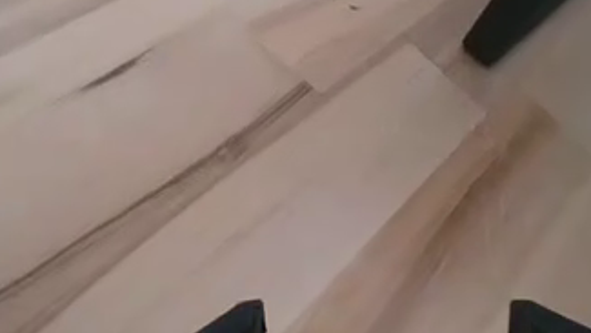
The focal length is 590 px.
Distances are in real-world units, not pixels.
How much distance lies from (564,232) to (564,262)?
0.042ft

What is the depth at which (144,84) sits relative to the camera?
183mm

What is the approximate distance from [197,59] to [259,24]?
2.8cm

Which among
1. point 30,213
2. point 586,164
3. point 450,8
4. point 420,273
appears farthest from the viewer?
point 450,8

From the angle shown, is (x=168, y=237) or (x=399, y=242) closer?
(x=168, y=237)

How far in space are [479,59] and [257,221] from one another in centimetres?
12.2

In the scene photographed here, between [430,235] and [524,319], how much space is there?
0.297ft

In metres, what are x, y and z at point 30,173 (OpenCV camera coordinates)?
(-0.069, 0.002, 0.158)

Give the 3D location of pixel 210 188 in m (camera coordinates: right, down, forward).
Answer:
(-0.024, 0.007, 0.171)

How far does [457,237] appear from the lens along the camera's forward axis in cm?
18.8

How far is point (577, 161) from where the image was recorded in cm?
22.4

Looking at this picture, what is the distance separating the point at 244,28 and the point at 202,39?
0.016 meters

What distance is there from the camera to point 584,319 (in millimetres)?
186

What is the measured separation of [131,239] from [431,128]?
0.363ft

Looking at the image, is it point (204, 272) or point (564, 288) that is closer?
point (204, 272)

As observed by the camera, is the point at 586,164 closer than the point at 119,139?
No

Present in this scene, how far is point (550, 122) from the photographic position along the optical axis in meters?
0.231

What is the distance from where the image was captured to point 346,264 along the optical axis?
0.561ft

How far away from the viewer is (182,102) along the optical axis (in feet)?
0.603

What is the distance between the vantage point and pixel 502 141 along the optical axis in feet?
0.713

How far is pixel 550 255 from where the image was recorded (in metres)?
0.196

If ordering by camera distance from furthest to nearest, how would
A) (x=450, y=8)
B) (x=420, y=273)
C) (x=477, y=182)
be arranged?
1. (x=450, y=8)
2. (x=477, y=182)
3. (x=420, y=273)

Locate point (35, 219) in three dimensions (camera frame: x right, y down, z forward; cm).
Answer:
(-6.5, 1.4, 15.2)
